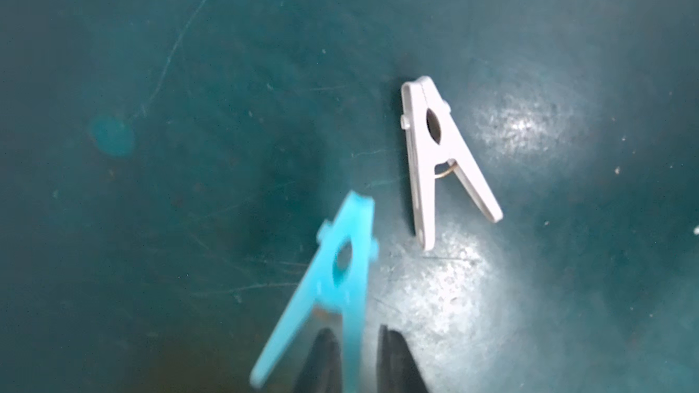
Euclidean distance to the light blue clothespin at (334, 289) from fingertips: 0.032 metres
